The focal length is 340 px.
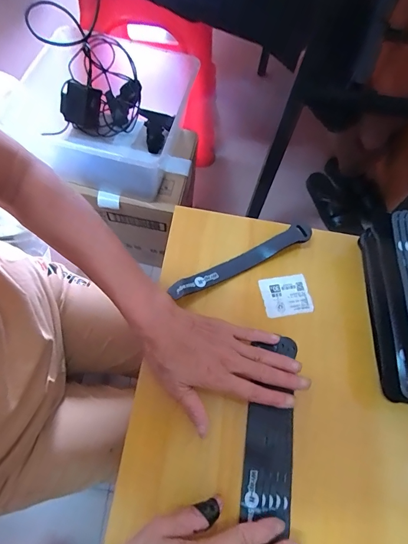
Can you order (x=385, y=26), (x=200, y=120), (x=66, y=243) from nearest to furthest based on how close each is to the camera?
(x=66, y=243), (x=385, y=26), (x=200, y=120)

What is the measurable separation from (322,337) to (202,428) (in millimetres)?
198

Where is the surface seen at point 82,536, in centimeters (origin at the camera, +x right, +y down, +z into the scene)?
(-26.9, 58.8, 75.8)

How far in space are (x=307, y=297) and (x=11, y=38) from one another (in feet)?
6.44

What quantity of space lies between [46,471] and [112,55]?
2.446ft

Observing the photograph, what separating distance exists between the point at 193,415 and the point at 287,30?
0.79 meters

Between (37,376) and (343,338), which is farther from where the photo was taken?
(343,338)

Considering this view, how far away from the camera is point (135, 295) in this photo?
31.7 centimetres

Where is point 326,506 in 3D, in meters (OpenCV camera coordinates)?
(0.125, 0.238, 0.346)

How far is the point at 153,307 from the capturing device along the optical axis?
319 millimetres

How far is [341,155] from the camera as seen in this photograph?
1069mm

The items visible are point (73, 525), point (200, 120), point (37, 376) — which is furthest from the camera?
point (200, 120)

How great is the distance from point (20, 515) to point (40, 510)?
0.04 meters

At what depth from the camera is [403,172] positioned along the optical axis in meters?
1.19

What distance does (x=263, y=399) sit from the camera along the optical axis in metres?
0.34

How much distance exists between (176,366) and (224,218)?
0.21 metres

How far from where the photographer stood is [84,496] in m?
0.81

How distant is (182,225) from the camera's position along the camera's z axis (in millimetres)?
442

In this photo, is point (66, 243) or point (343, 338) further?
point (343, 338)

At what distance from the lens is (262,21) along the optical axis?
762 mm

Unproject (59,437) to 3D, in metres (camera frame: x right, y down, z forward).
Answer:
(-0.175, 0.200, 0.412)

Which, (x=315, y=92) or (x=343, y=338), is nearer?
(x=343, y=338)

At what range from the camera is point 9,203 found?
12.82 inches
